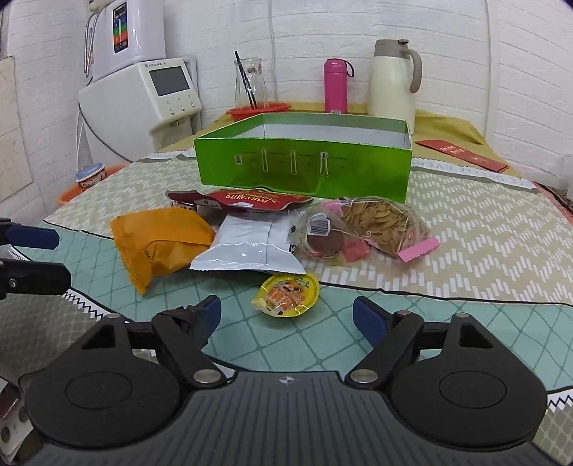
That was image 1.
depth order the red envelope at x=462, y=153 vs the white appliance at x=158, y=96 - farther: The white appliance.
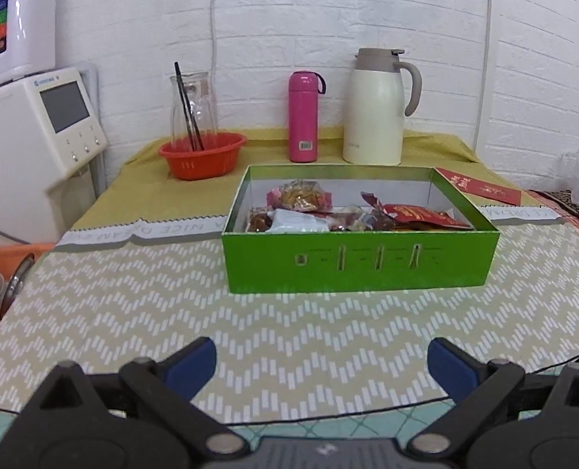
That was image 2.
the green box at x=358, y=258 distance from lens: 32.7 centimeters.
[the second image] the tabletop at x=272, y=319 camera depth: 31.6 centimeters.
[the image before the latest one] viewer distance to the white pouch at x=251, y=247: 18.9 centimeters.
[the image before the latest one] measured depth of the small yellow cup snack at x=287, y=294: 16.8 centimeters.
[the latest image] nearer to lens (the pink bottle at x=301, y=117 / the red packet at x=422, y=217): The red packet.
